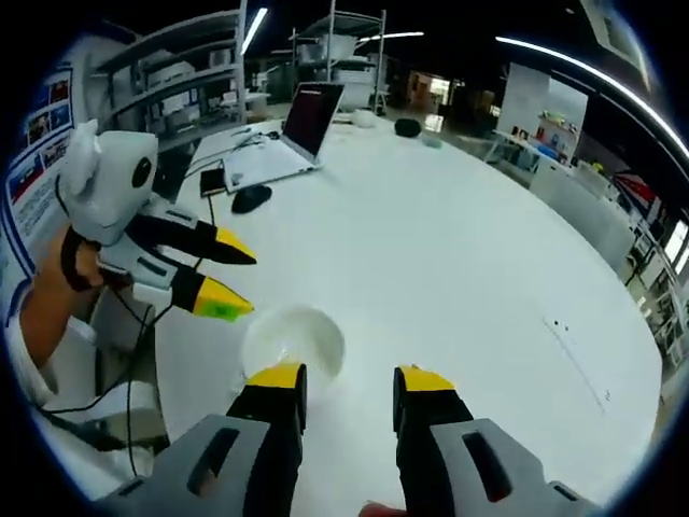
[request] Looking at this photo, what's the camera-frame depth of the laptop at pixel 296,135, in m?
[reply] I'd estimate 0.653 m.
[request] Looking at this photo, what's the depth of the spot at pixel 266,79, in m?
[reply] I'd estimate 4.075 m.
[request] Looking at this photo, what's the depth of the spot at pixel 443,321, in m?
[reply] I'd estimate 0.285 m.
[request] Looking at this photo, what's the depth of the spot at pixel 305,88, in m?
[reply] I'd estimate 0.610 m.
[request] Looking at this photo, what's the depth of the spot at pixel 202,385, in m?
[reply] I'd estimate 0.201 m.
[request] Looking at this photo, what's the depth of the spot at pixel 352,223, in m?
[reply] I'd estimate 0.425 m.
